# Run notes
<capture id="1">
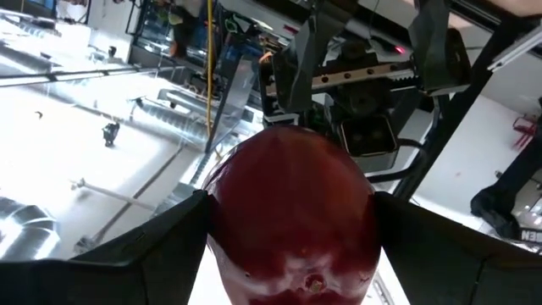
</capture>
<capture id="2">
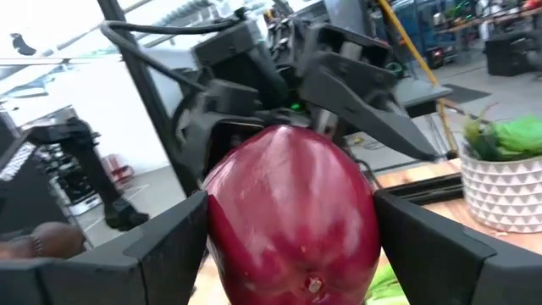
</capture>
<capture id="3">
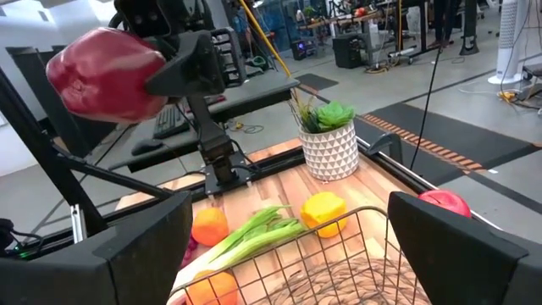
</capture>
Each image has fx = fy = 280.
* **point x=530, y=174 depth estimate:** 160 centimetres
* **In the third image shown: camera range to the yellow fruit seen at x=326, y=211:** 48 centimetres
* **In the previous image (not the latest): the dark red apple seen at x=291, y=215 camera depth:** 9 centimetres
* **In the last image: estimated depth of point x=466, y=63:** 361 centimetres
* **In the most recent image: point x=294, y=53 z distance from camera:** 577 centimetres
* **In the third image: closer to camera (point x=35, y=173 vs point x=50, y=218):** point x=50, y=218
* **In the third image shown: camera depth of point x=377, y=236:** 47 centimetres
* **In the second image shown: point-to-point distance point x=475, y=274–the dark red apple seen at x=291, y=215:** 5 centimetres
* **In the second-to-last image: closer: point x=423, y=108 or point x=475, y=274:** point x=475, y=274
